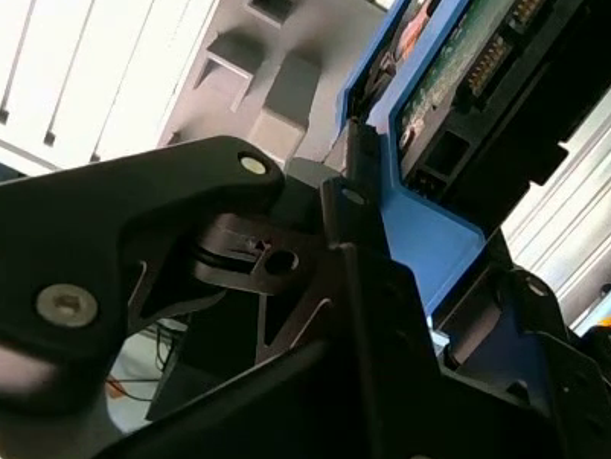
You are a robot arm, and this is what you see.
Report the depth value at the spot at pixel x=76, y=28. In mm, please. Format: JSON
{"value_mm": 485}
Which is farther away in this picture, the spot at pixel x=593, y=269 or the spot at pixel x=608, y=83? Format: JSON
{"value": "spot at pixel x=593, y=269"}
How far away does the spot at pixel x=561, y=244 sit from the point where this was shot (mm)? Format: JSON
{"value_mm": 539}
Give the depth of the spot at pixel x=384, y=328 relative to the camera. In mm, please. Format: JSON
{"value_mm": 82}
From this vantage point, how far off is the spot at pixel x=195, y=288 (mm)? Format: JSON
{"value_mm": 107}
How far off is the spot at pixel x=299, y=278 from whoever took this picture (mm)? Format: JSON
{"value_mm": 112}
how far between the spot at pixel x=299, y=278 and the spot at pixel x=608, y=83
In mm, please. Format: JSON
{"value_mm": 75}
